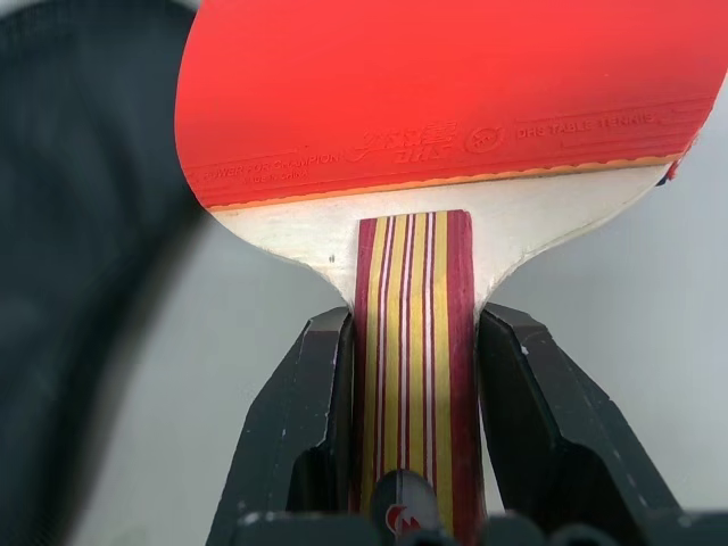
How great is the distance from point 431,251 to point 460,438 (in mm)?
38

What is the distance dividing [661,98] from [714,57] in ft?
0.041

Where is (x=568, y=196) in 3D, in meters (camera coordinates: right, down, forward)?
(0.047, -0.017, 0.100)

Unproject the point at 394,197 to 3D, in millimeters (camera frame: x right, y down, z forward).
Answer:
(9, -18, 109)

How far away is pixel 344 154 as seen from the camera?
115mm

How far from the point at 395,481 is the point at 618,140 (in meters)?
0.086

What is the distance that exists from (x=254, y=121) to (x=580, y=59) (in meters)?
0.082

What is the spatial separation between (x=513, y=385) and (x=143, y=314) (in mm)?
140

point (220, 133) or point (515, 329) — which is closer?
point (515, 329)

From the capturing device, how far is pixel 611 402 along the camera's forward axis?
0.211ft

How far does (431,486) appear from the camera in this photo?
7.6 centimetres

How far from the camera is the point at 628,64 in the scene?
0.098 metres

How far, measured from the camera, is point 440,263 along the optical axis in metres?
0.094

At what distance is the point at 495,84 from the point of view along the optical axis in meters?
0.106

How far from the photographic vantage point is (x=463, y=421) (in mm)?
80

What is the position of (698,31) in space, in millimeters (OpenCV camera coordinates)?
(73, -52, 95)

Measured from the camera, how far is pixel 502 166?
104 millimetres

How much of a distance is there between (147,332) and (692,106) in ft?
0.564

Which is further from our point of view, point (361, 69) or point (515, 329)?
point (361, 69)

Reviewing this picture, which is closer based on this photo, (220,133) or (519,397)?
(519,397)

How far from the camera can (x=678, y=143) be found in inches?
3.73
